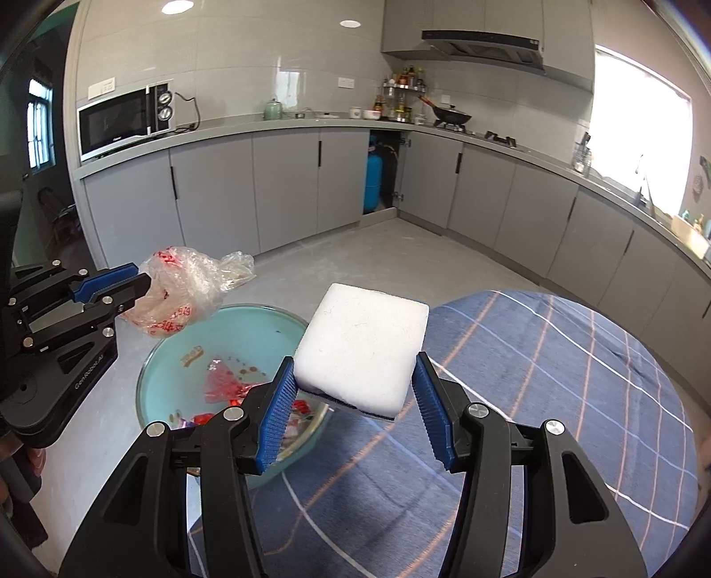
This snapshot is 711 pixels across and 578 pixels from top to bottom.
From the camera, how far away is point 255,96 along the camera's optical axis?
1.367m

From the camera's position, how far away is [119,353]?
2.841 feet

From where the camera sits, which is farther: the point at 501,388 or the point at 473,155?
the point at 473,155

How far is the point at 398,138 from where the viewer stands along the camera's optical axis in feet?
6.029

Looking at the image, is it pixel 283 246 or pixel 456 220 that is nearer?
pixel 283 246

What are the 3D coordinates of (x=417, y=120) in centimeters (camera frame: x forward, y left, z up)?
(182.4, -52.2, 136.1)

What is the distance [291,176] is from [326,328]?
4.485 ft

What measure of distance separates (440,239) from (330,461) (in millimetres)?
1930

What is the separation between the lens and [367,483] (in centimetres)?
16.1

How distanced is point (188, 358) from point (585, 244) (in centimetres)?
186.0

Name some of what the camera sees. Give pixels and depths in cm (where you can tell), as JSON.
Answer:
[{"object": "soft white rectangular sponge", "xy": [362, 344], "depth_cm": 11.9}, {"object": "blue plaid tablecloth", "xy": [556, 378], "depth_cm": 24.8}, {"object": "crinkled clear plastic bag", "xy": [187, 289]}]

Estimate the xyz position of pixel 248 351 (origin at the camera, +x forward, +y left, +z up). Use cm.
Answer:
(37.3, 15.1, -8.6)

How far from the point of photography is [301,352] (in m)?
0.117

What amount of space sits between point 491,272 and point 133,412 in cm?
199.7

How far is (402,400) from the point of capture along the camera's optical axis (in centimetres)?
10.3

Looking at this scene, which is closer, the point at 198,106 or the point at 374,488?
the point at 374,488

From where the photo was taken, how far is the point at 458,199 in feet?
5.664

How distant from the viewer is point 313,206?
1.523 metres
